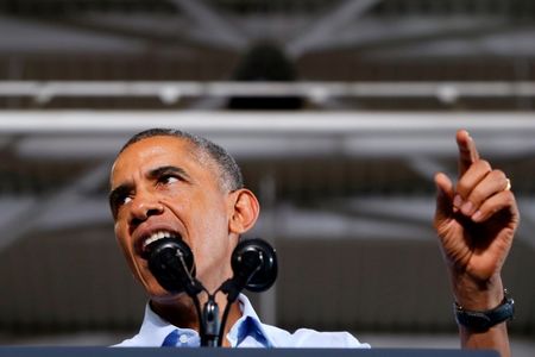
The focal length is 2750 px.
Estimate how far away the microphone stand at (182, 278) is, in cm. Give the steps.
Edge pixels: (148, 268), (278, 268)
Real size parallel to the image plane ≈ 20.3 cm
Apparent size = 278 - 148 = 130 px
Depth = focal length × real size / apparent size = 2750 × 20.3 / 130 = 429.4 cm
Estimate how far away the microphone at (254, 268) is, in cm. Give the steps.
Edge pixels: (254, 238), (254, 292)
Real size parallel to the image plane ≈ 8.6 cm
Apparent size = 292 - 238 = 54 px
Depth = focal length × real size / apparent size = 2750 × 8.6 / 54 = 438.0 cm
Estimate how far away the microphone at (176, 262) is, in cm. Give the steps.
Edge pixels: (165, 237), (177, 293)
Real size parallel to the image plane ≈ 9.0 cm
Apparent size = √((177 - 165)² + (293 - 237)²) = 57 px
Depth = focal length × real size / apparent size = 2750 × 9.0 / 57 = 434.2 cm
